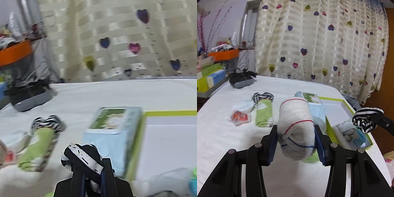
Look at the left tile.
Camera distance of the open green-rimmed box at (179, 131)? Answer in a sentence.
Seen from the camera, the open green-rimmed box at (179, 131) lies at a depth of 14.4 inches.
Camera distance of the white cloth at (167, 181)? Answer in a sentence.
Seen from the camera, the white cloth at (167, 181) lies at a depth of 8.4 inches.
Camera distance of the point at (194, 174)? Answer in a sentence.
Seen from the camera, the point at (194, 174) lies at a depth of 8.5 inches.
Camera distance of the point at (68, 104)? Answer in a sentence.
Seen from the camera, the point at (68, 104) lies at a depth of 23.2 inches.
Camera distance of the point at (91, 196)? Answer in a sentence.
Seen from the camera, the point at (91, 196) lies at a depth of 4.1 inches.
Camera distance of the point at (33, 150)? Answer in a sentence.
Seen from the camera, the point at (33, 150) lies at a depth of 14.3 inches.
